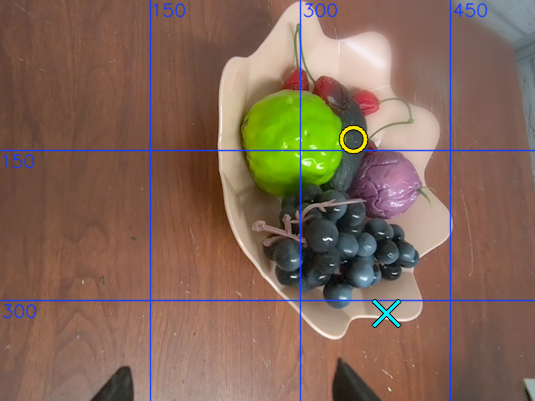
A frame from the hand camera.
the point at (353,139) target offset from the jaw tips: Right: 0.108 m, then up: 0.028 m, then forward: 0.194 m.
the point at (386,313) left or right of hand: Right.
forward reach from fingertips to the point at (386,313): 0.113 m.
